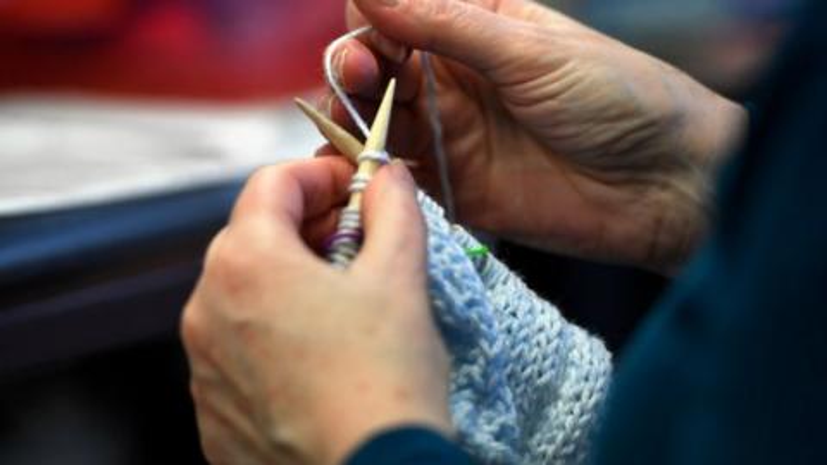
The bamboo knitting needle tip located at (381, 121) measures 0.6 cm across.
